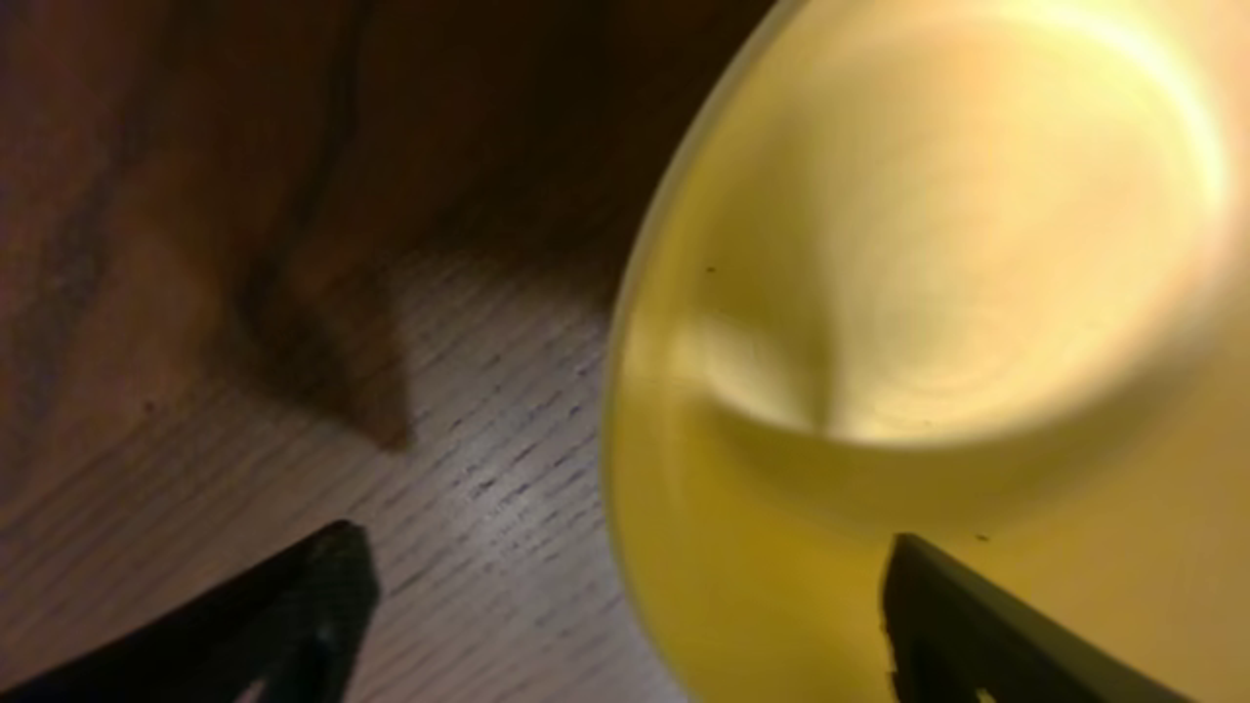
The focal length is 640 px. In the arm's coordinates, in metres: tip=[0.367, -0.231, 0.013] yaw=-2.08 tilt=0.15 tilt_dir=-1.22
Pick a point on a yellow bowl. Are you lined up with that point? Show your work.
Yellow bowl: at (930, 338)
Where the gripper would land: (606, 492)
Error right in the image ≈ 0.055 m
Error up in the image ≈ 0.031 m
Image right, in the arm's axes = (cos(yaw), sin(yaw)) = (cos(-2.08), sin(-2.08)) = (-0.487, -0.873)
Image up, in the arm's axes = (-sin(yaw), cos(yaw)) = (0.873, -0.487)
Move = error right * image right + error up * image up = 0.055 * (-0.487, -0.873) + 0.031 * (0.873, -0.487) = (0.000, -0.063) m
New position = tip + move = (0.367, -0.231) + (0.000, -0.063) = (0.367, -0.294) m
Distance to move = sqrt(0.000^2 + (-0.063)^2) = 0.063 m
Lined up (within 0.02 m)? 0.063 >= 0.02, so no
